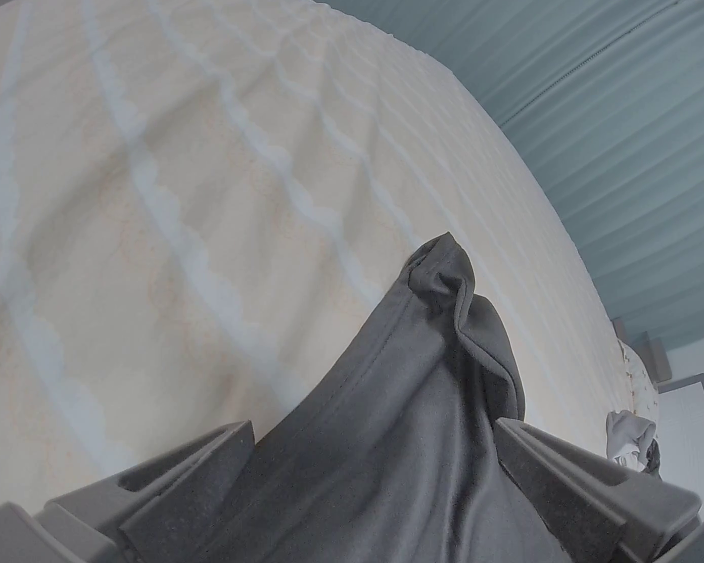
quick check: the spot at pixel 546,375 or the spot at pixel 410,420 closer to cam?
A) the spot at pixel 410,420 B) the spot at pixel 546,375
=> A
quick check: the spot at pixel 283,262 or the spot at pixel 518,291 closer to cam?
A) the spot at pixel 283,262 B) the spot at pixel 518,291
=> A
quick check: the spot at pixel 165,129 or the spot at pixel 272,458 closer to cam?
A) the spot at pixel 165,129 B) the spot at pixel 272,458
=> B
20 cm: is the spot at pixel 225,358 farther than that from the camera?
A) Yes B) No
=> B
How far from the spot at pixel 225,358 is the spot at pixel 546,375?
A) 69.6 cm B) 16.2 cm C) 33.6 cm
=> C
